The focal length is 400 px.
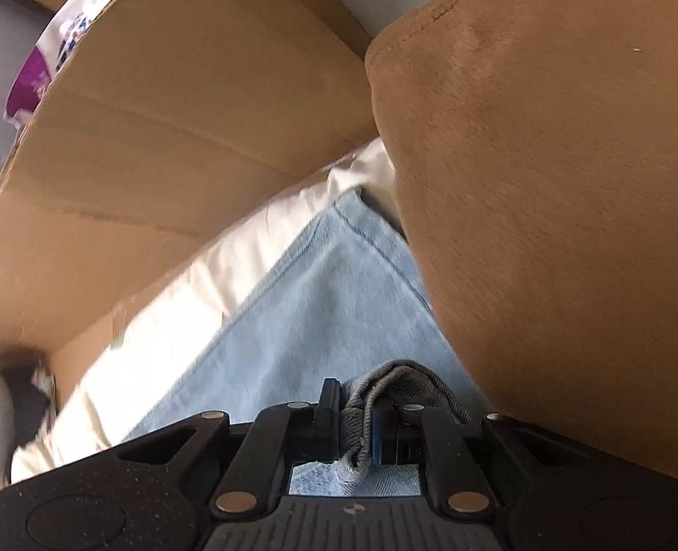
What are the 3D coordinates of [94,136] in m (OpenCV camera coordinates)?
(-0.137, -0.079, 0.181)

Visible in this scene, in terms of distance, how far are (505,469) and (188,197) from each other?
258 mm

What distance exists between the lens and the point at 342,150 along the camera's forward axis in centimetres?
24.7

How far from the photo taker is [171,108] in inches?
7.09

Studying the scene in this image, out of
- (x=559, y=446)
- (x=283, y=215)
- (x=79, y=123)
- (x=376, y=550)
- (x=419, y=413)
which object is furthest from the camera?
(x=283, y=215)

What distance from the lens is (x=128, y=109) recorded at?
0.17m

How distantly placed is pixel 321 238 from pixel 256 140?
0.233ft

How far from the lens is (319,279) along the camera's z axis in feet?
0.74

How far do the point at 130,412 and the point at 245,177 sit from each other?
0.925ft

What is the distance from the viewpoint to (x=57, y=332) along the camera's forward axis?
0.47m

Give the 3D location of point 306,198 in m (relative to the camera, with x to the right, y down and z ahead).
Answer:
(-0.022, -0.051, 0.258)

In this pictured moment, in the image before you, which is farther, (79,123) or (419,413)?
(79,123)

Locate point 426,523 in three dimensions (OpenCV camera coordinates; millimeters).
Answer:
(13, 37, 50)

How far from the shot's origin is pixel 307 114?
21.1 centimetres

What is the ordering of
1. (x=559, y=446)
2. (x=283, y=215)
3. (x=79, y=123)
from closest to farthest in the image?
(x=559, y=446) → (x=79, y=123) → (x=283, y=215)

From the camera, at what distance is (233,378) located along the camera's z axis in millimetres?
250

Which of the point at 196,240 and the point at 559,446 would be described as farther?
the point at 196,240

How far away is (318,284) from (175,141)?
119 mm

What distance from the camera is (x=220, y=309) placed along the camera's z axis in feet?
0.92

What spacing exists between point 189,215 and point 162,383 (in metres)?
0.17

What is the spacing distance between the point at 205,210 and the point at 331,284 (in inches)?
4.89

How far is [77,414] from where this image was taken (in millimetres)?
418

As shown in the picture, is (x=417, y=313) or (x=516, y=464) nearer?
(x=516, y=464)
